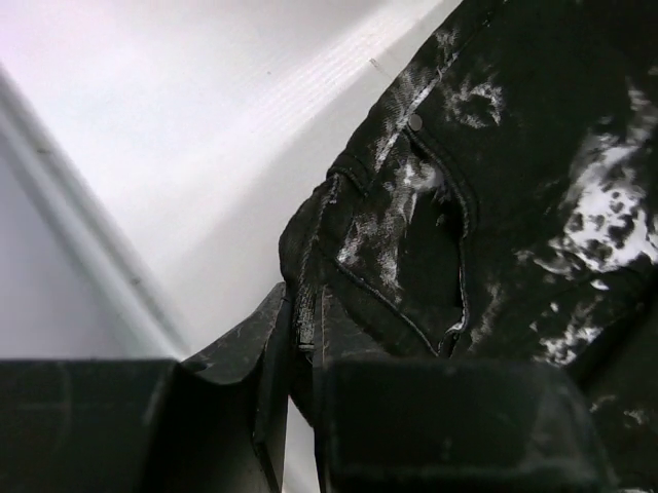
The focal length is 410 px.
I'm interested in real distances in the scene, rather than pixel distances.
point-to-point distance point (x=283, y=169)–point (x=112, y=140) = 12.5 cm
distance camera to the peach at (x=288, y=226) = not visible
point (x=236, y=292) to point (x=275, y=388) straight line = 19.7 cm
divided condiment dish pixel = divided condiment dish not found
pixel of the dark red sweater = not in this picture
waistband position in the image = (x=319, y=221)
